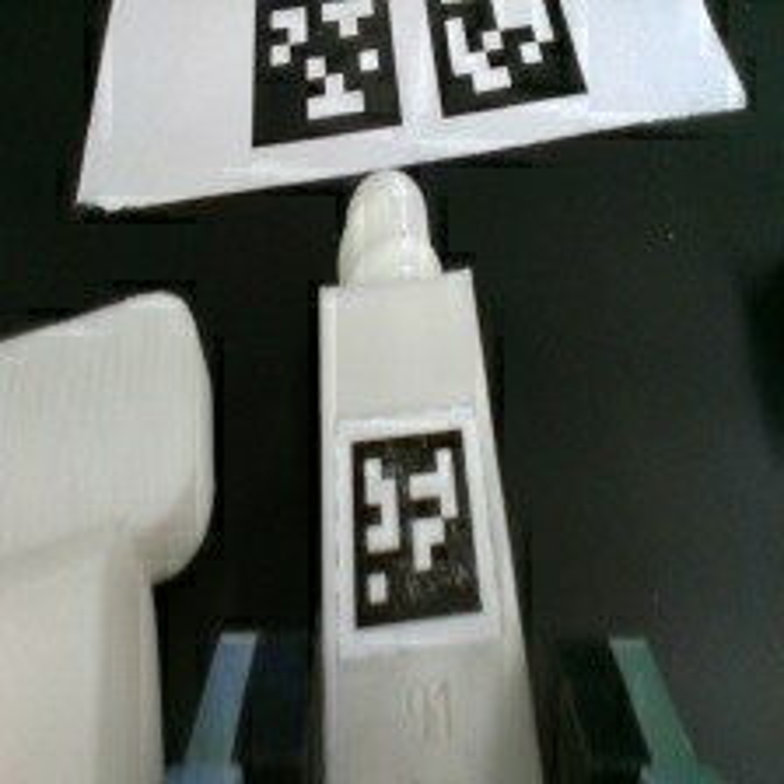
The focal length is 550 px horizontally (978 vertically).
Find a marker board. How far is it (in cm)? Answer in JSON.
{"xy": [386, 89], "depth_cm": 18.5}
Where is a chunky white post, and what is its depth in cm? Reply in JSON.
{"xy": [414, 386], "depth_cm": 9.1}
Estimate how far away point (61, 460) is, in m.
0.11
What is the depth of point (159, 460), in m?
0.11
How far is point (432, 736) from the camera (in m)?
0.07
